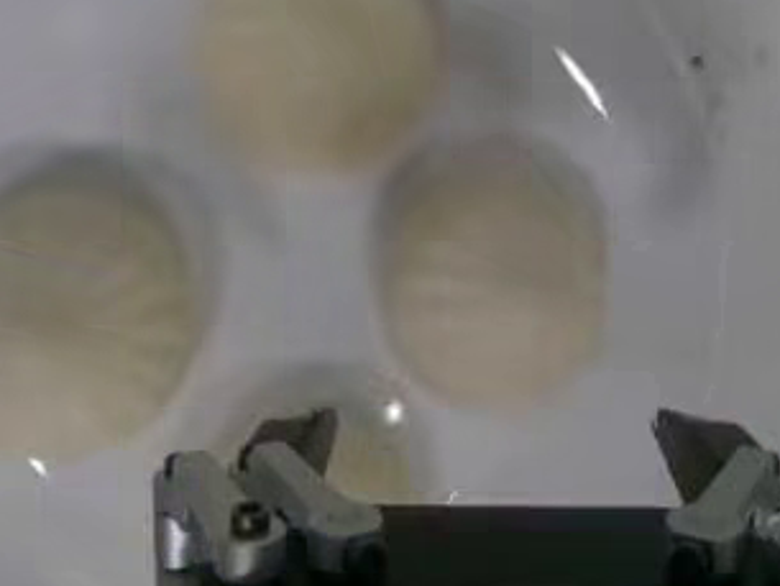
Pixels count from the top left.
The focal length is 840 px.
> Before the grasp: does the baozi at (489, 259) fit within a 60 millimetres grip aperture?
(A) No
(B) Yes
A
